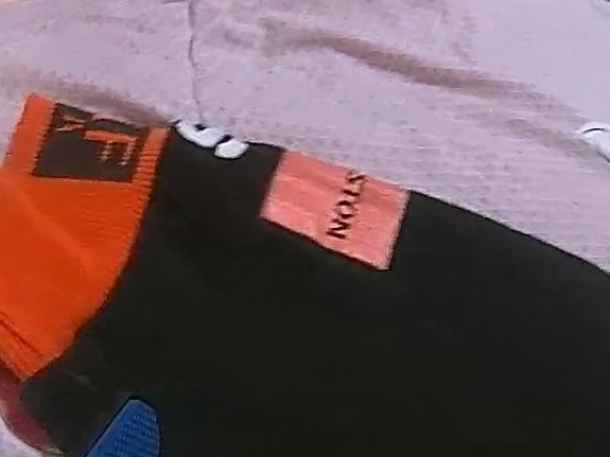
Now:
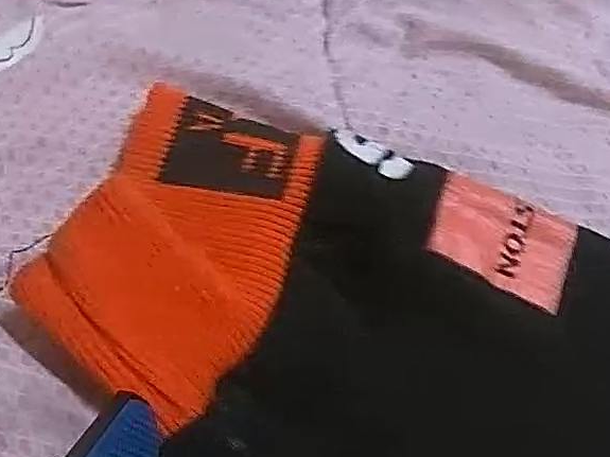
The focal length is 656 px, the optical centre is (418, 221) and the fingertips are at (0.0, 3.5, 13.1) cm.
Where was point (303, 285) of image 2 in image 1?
[150, 252]
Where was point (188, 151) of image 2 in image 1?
[56, 148]
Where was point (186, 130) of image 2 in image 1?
[55, 132]
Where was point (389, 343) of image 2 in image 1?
[224, 298]
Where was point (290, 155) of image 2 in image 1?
[139, 145]
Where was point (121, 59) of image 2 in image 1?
[8, 78]
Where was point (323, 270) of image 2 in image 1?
[168, 240]
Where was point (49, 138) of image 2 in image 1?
out of view
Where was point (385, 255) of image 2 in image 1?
[223, 224]
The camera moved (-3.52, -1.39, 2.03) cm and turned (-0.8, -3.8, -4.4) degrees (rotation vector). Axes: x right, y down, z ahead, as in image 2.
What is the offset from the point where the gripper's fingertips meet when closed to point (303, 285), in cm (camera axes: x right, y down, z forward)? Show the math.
Same point in image 1: (150, 252)
Lens distortion: too large to triangulate
Depth by eye ≈ 15.1 cm
Right of the camera = (x − centre x) × depth ÷ focal length = (303 − 418) × 15.1 ÷ 656 = -2.6 cm
Down from the camera = (y − centre y) × depth ÷ focal length = (285 − 221) × 15.1 ÷ 656 = 1.5 cm
From the fingertips = (right, down, depth) − fingertips = (-2.6, 1.5, 15.1) − (0.0, 3.5, 13.1) = (-2.6, -2.0, 2.0) cm
Between the fingers? no
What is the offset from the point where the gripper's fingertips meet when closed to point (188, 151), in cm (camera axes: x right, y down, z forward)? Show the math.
Same point in image 1: (56, 148)
Lens distortion: too large to triangulate
Depth by eye ≈ 15.7 cm
Right of the camera ≈ -5.8 cm
Down from the camera ≈ -1.8 cm
From the fingertips = (right, down, depth) − fingertips = (-5.8, -1.8, 15.7) − (0.0, 3.5, 13.1) = (-5.8, -5.3, 2.6) cm
Between the fingers? no
